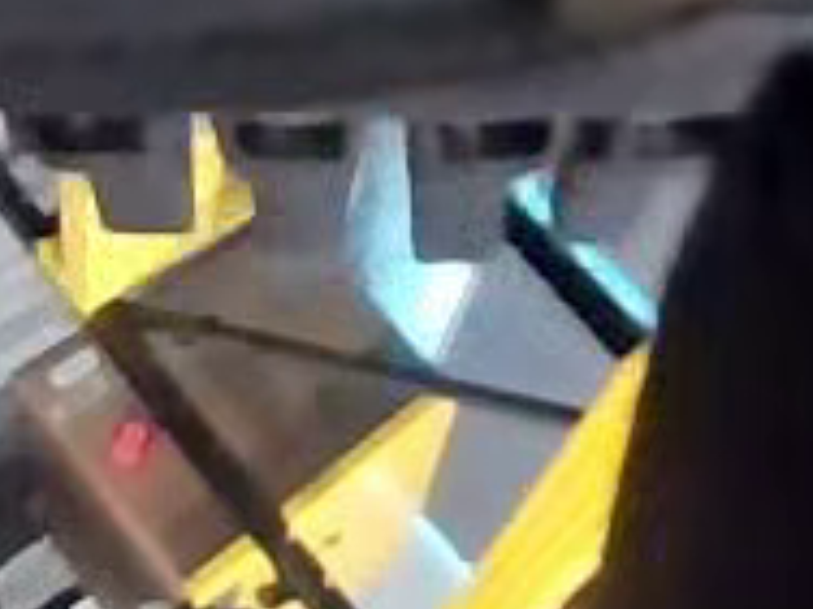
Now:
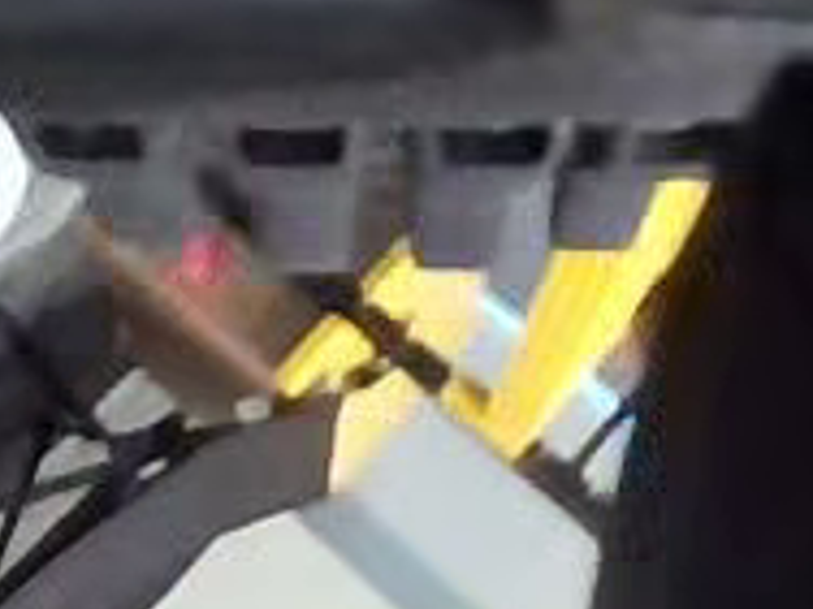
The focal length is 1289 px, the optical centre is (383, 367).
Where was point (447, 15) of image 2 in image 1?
on the gripper
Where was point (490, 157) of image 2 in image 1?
on the gripper
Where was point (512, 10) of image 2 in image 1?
on the gripper
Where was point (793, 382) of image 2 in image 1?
on the gripper
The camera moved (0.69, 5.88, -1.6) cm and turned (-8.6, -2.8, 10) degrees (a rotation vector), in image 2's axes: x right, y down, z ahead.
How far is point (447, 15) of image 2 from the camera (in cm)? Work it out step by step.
Match in image 1: it moves with the camera, so can't triangulate
Depth by eye ≈ 5.9 cm
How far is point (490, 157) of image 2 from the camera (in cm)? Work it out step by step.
Match in image 1: it moves with the camera, so can't triangulate
Depth by eye ≈ 9.7 cm
